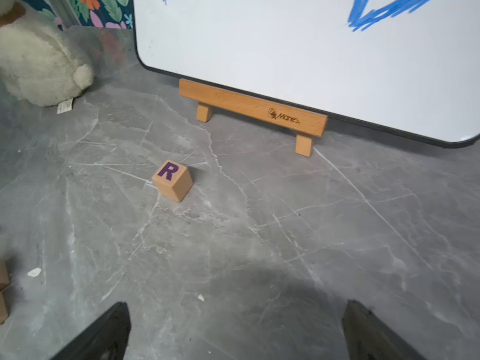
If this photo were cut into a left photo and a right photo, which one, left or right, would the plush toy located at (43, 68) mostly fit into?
Left.
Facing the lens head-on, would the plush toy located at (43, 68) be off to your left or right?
Right.
